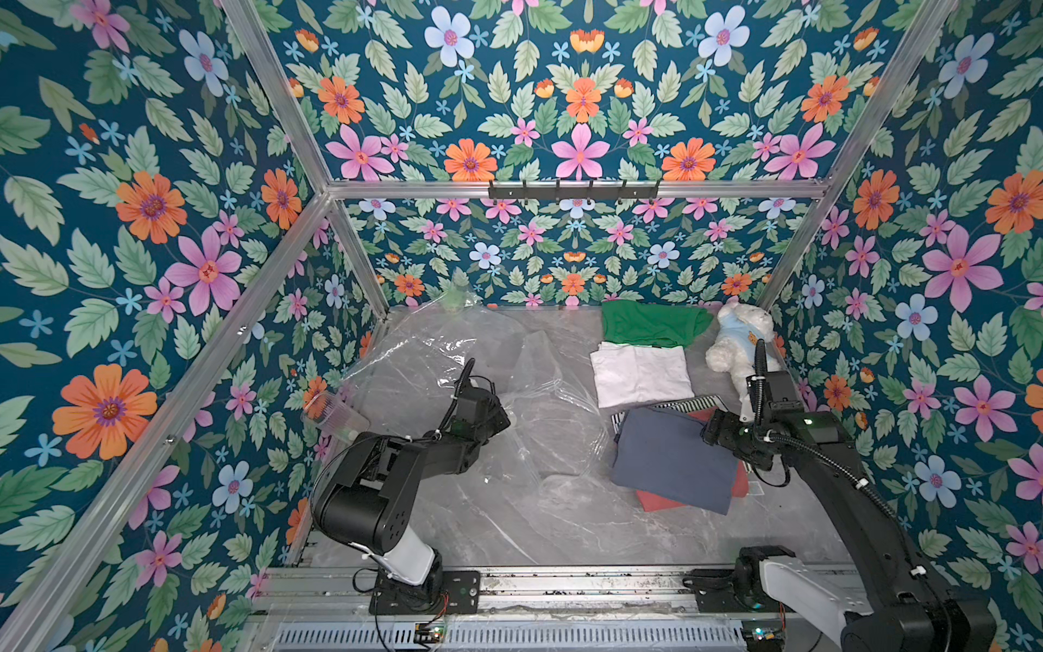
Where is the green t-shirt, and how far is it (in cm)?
(633, 322), 117.6 cm
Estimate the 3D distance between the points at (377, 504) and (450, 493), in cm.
43.4
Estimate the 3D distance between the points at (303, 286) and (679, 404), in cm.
91.4
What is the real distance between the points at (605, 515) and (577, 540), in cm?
7.8
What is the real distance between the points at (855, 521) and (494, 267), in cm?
96.5
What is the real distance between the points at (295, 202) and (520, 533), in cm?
86.0
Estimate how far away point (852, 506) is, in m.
0.462
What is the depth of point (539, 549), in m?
0.805
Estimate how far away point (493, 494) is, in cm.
87.6
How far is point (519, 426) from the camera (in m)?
0.956
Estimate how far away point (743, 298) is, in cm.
124.2
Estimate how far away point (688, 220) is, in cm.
104.1
